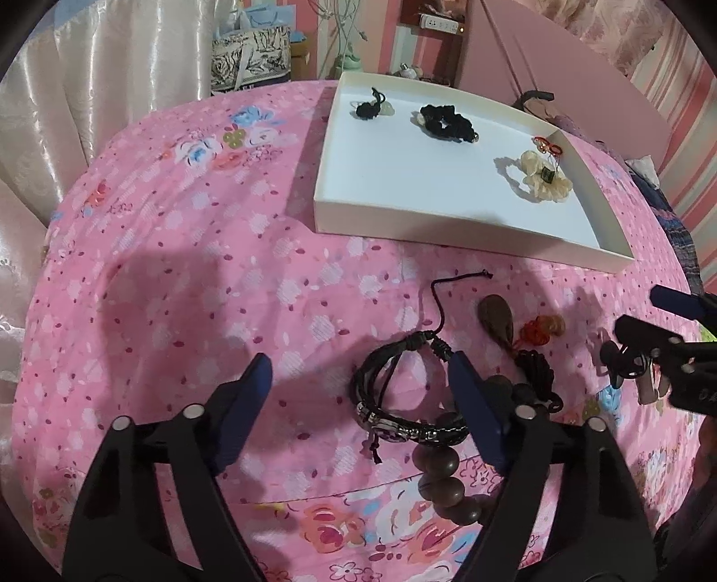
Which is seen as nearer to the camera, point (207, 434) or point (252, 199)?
point (207, 434)

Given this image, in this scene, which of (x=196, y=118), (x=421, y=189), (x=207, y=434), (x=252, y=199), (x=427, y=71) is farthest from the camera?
(x=427, y=71)

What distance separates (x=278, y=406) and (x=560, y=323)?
8.21 inches

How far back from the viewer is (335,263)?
0.593ft

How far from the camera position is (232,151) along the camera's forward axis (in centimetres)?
21.8

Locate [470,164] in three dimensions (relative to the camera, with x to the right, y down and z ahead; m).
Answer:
(0.115, -0.124, 0.246)

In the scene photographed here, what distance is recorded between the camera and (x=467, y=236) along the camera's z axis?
0.181 m

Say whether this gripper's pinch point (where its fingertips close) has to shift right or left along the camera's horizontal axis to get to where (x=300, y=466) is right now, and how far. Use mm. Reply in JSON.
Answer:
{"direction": "left", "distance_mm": 30}

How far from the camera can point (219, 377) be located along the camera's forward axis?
0.138 metres

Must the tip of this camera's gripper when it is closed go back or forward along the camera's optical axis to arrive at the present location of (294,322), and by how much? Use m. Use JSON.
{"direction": "forward", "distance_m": 0.028}

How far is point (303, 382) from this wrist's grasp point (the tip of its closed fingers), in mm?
37

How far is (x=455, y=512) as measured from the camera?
106 millimetres

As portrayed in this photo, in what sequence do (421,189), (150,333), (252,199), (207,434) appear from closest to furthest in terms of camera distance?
1. (207,434)
2. (150,333)
3. (252,199)
4. (421,189)

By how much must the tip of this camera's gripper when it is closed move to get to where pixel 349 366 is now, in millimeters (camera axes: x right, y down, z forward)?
(-5, 11, 21)

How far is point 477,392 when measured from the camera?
0.265 feet

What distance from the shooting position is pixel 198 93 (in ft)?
1.205

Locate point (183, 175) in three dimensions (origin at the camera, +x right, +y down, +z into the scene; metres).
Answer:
(-0.153, -0.097, 0.193)

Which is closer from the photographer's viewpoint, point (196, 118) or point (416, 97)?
point (196, 118)

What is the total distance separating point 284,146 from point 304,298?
6.08 inches

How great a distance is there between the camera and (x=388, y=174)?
223mm

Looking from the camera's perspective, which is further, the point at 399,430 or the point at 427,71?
the point at 427,71

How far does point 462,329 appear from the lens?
16.8 cm

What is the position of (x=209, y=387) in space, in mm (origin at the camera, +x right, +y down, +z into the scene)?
(-85, 58, 134)

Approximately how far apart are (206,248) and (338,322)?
10.5 centimetres

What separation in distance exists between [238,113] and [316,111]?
8.7 cm

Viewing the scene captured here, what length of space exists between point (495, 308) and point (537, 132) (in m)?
0.327

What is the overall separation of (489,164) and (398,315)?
20.6cm
